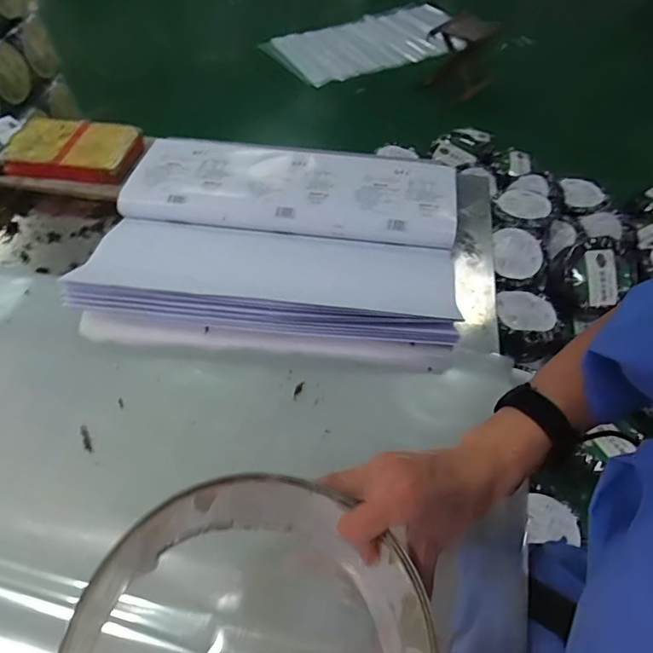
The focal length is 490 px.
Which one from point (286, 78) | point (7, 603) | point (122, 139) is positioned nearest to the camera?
point (7, 603)

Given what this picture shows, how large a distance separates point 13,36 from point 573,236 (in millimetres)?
1796

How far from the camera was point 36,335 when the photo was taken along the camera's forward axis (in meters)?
0.59

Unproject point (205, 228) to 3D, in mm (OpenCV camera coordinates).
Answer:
(-176, -142, 711)

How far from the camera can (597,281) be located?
1.29m

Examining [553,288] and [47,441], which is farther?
[553,288]

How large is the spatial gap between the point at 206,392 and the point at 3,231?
43.4 centimetres

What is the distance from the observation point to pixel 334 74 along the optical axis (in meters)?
2.53

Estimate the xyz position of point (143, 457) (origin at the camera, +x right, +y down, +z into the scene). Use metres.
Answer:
(-0.190, 0.136, 0.509)

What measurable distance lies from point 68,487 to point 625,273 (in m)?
1.35

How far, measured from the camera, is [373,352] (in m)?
0.60

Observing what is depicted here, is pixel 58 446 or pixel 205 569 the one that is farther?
pixel 58 446

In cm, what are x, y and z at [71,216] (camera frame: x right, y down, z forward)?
(-38.8, -16.6, 74.3)

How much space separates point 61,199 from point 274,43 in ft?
7.17

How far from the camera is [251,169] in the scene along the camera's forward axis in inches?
29.67

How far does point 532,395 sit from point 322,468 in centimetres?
22.4

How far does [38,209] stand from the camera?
75.8 cm

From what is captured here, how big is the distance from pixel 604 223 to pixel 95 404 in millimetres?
1628

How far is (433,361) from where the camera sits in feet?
1.91

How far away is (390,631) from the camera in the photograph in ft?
1.12

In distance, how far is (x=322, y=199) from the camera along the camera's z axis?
70.8cm

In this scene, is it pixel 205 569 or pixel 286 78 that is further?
pixel 286 78

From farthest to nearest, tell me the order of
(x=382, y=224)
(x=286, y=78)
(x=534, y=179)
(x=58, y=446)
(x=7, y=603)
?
1. (x=286, y=78)
2. (x=534, y=179)
3. (x=382, y=224)
4. (x=58, y=446)
5. (x=7, y=603)
